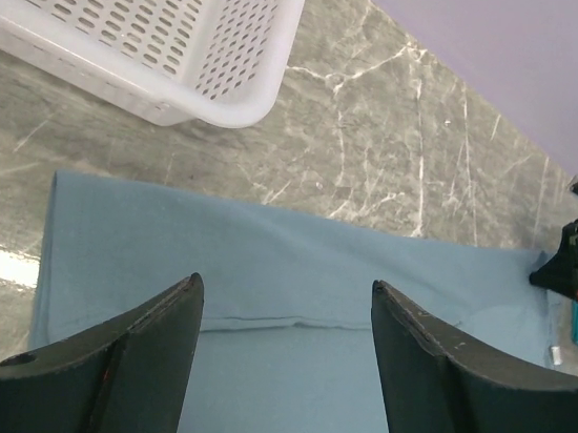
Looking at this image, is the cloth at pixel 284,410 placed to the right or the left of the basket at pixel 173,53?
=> Right.
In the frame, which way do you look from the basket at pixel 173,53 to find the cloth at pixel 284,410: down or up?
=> Down.
